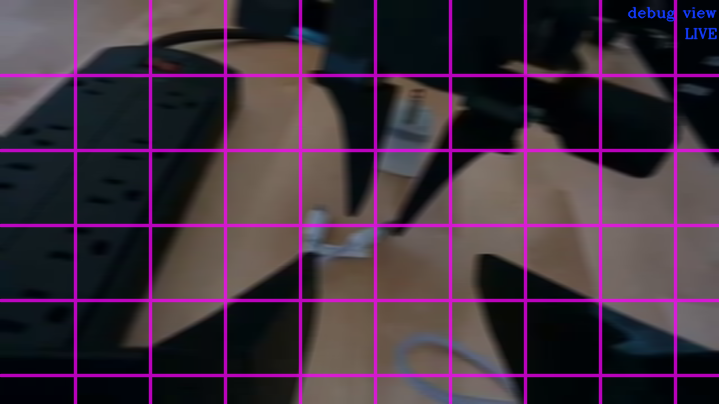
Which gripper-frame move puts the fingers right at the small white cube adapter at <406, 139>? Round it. The fingertips need to go 2 centimetres right, 2 centimetres up and 14 centimetres forward.
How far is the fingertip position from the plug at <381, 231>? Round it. roughly 11 centimetres
